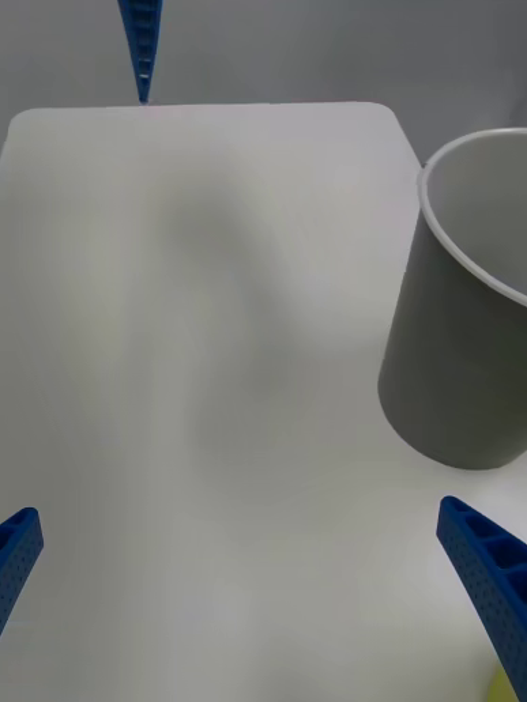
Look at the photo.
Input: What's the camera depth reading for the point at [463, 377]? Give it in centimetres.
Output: 39.5 cm
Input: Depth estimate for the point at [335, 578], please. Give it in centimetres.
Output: 43.2 cm
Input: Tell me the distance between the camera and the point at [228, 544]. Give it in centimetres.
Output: 44.2 cm
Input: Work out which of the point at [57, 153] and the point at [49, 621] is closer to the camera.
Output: The point at [49, 621]
